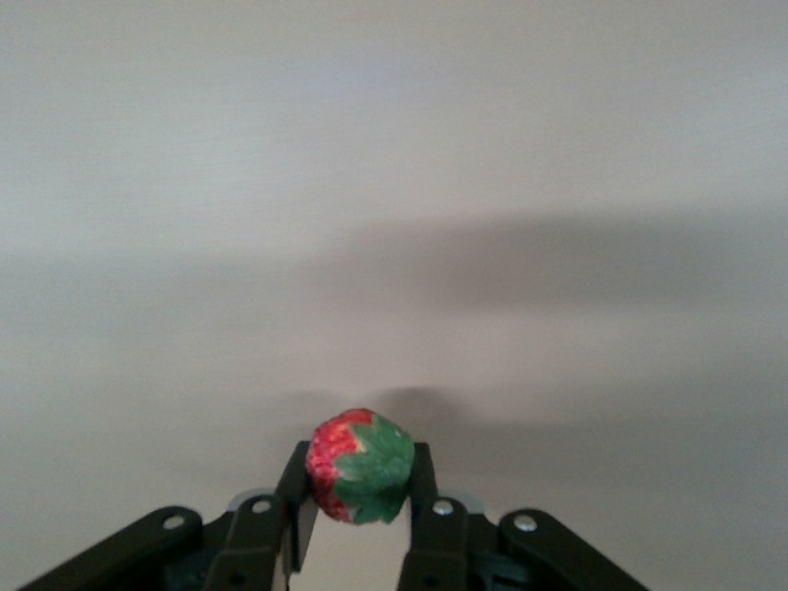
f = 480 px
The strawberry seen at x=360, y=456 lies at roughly 13 centimetres from the camera.
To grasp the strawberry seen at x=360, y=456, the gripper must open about 3 centimetres.
